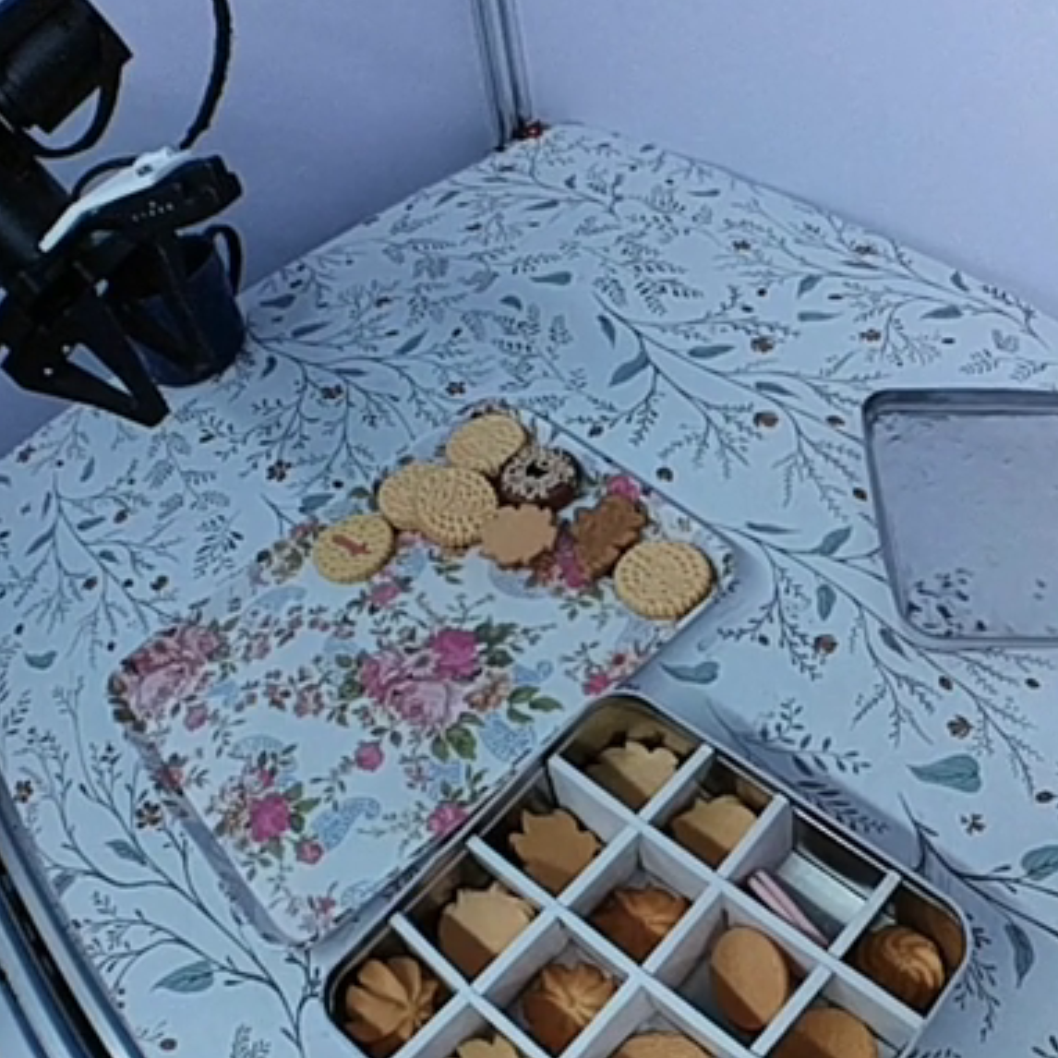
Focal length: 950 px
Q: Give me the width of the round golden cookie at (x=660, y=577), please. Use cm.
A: Looks like 4.8 cm.
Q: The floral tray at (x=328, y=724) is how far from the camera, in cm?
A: Maybe 44.5 cm.
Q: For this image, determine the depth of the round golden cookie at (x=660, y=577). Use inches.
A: I'd estimate 18.5 in.
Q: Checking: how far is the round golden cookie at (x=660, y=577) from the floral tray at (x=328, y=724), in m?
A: The distance is about 0.181 m.
